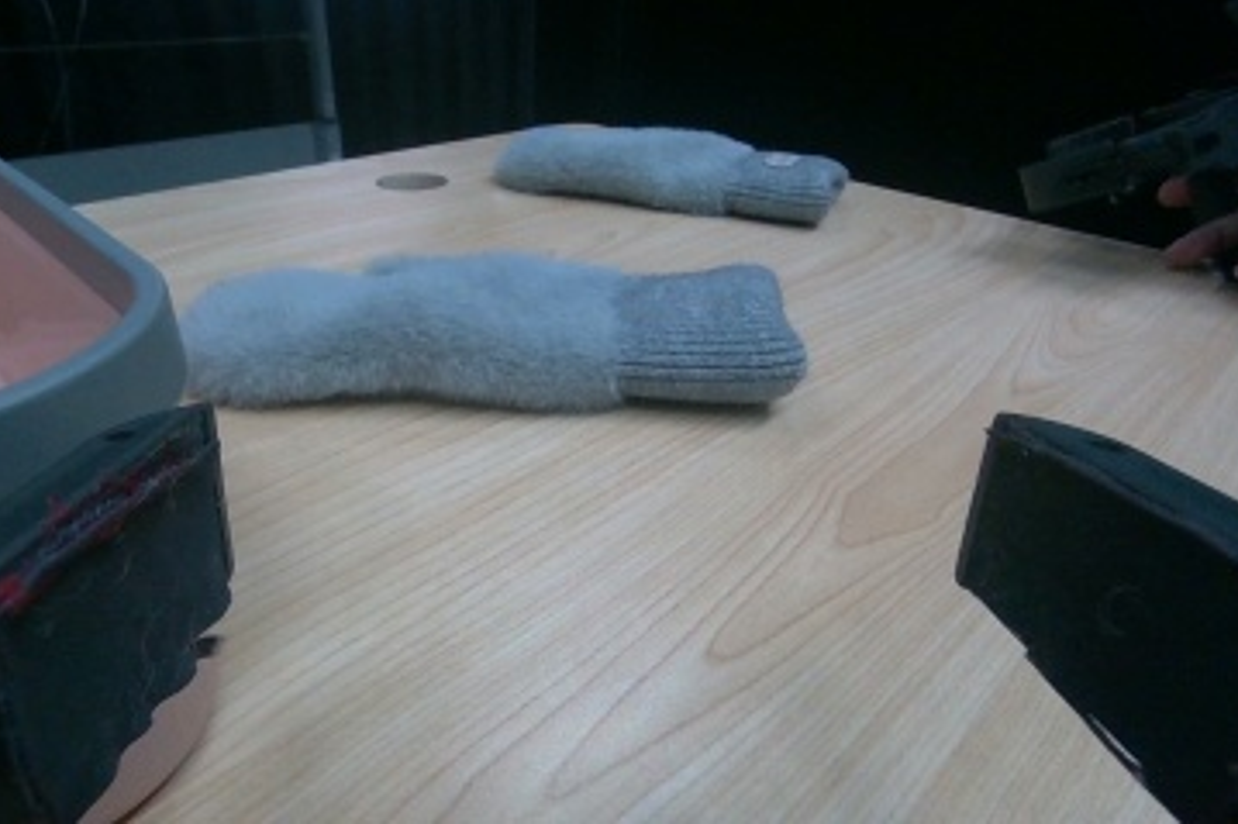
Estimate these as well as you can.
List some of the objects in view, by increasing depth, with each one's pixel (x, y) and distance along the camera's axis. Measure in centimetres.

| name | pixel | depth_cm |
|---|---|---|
| gray fuzzy sock | [525, 332] | 25.6 |
| gray fuzzy sock | [643, 167] | 46.7 |

